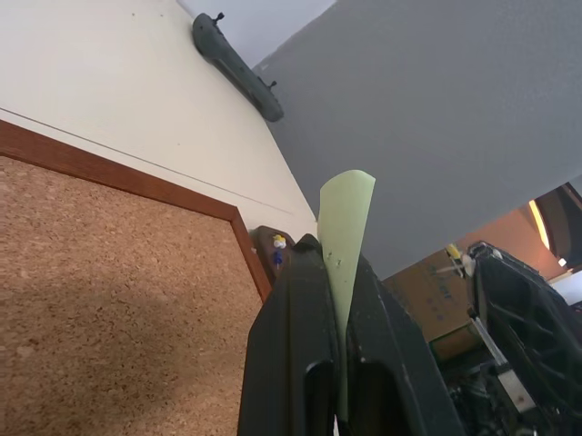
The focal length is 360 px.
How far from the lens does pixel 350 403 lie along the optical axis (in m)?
0.06

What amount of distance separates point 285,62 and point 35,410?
2.495 ft

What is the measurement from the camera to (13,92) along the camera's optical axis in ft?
0.57

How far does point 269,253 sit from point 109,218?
0.529 ft

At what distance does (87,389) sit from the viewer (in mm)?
120

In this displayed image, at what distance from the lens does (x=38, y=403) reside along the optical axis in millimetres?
106

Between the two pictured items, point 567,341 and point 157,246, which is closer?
point 567,341

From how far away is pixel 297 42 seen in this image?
739 mm

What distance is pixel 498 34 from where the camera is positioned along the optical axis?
607 millimetres

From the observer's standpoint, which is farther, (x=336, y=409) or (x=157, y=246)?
(x=157, y=246)

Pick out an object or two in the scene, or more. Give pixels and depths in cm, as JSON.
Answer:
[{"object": "note", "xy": [344, 238], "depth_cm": 7.8}, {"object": "small dark tray", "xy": [270, 247], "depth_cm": 32.4}]

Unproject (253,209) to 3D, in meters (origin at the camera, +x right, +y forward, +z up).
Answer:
(-0.042, 0.376, 0.016)

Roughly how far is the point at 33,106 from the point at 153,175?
7.0cm

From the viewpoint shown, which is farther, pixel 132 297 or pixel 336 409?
pixel 132 297

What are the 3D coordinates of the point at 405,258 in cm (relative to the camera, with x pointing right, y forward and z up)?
(21.3, 67.9, -6.5)

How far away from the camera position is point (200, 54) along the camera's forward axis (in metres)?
0.52

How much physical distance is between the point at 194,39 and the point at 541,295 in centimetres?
56.1

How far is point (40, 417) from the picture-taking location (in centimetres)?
10.4
